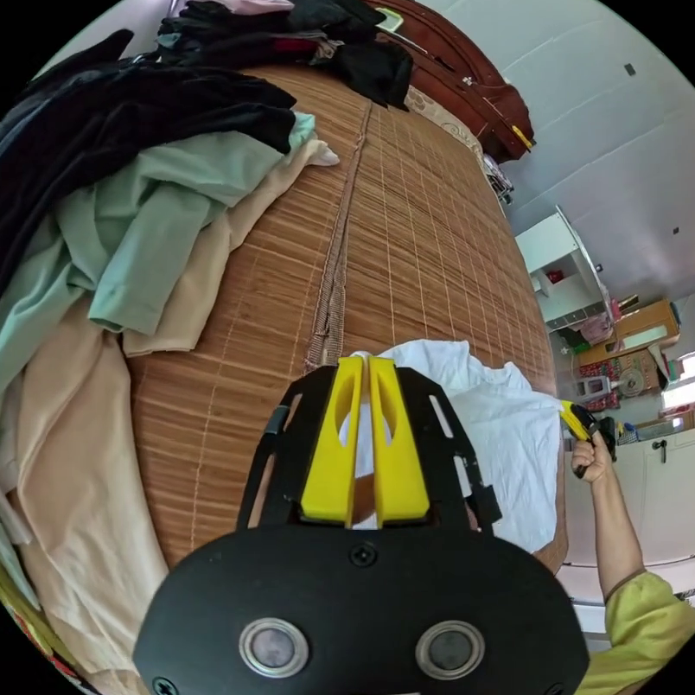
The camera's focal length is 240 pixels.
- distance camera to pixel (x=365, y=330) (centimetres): 28.8
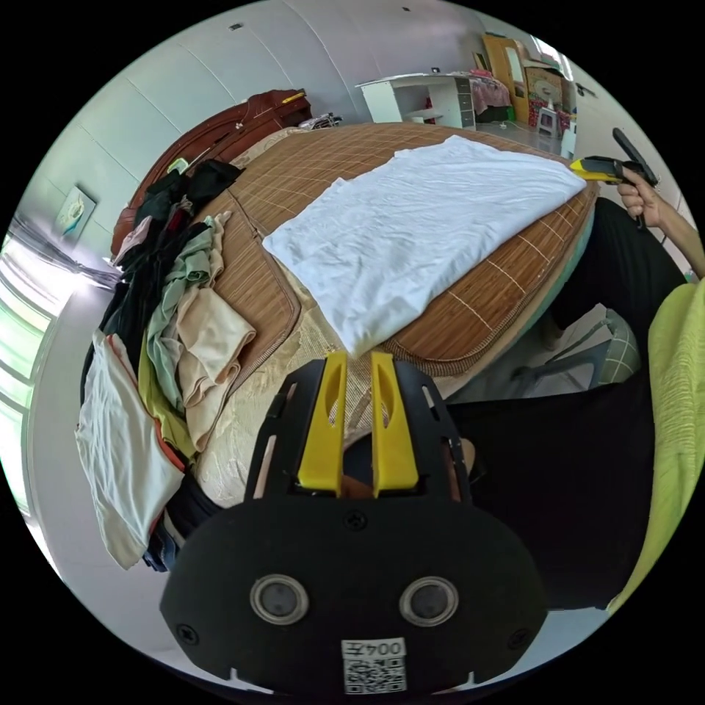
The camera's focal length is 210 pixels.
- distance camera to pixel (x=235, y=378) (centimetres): 27.7
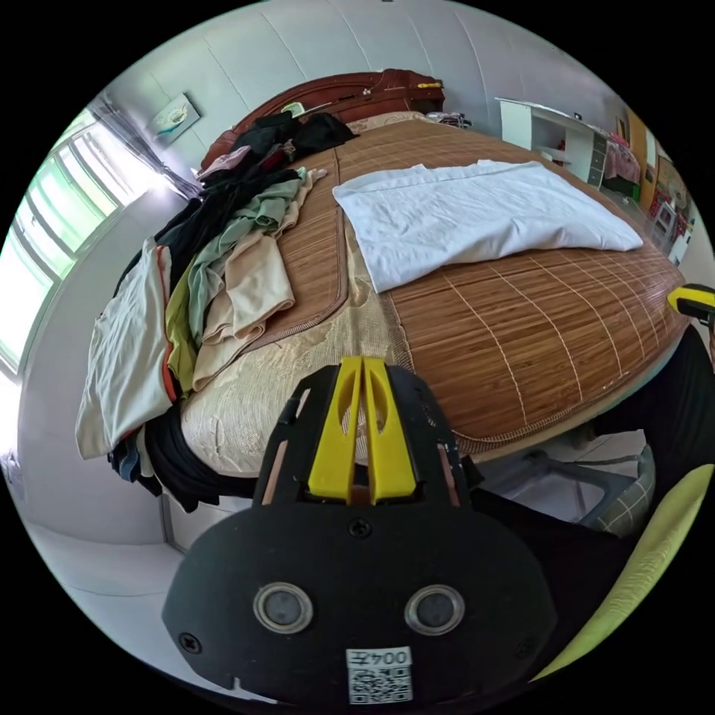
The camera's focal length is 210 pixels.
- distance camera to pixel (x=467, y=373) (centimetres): 15.4
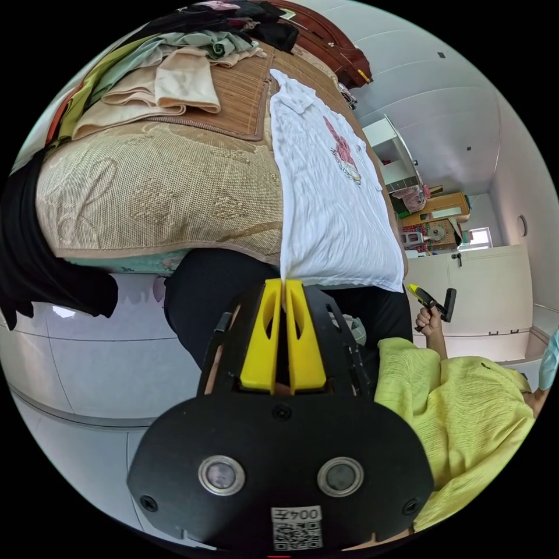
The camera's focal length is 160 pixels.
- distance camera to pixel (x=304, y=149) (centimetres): 24.4
